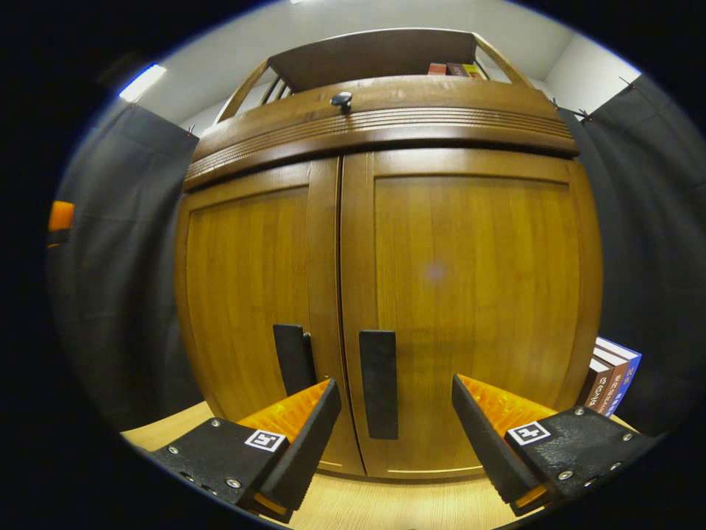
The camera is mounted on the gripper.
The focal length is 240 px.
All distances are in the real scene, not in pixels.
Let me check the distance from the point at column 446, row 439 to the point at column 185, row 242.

It comes to 497 millimeters.

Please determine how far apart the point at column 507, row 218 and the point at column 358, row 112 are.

Around 218 millimeters, point to point.

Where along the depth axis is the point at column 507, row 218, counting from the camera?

Looks like 195 millimeters.

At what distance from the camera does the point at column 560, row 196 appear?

Looks like 174 millimeters.

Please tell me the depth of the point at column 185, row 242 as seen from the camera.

Its depth is about 308 millimeters.

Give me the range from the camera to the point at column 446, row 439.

208 millimeters from the camera.

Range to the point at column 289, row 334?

The point at column 289, row 334 sits about 217 millimeters away.

